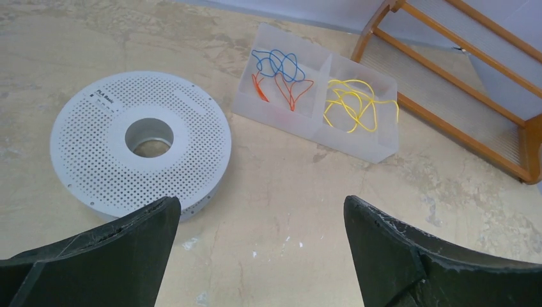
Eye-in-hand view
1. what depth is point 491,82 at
0.732 m
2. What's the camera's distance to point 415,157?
0.551 m
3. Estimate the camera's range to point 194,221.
0.370 m
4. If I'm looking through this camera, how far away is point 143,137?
0.376 m
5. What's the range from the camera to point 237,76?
0.494 m
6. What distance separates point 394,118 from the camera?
0.508 m
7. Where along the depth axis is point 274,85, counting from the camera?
0.513 m
